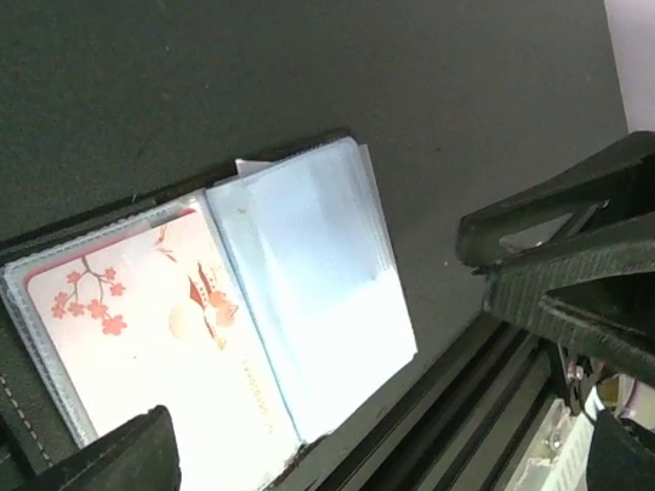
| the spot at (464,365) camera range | 30 cm |
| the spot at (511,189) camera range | 36 cm |
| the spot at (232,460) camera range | 17 cm |
